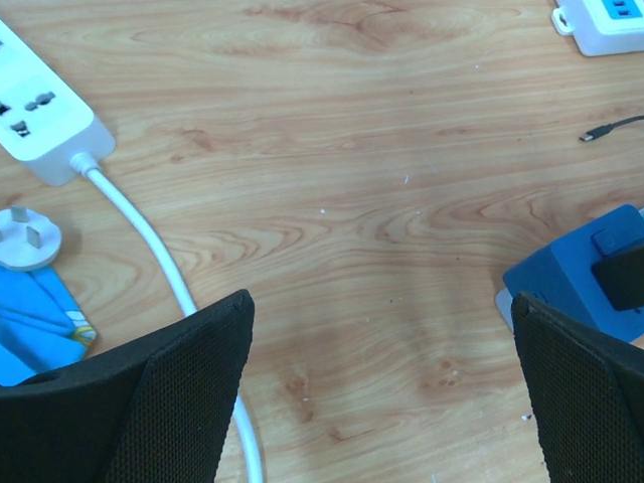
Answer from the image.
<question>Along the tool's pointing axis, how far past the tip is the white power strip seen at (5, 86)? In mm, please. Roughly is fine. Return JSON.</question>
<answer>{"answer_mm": 150}</answer>
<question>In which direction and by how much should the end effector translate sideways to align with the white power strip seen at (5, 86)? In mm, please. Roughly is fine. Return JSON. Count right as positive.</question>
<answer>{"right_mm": -225}</answer>
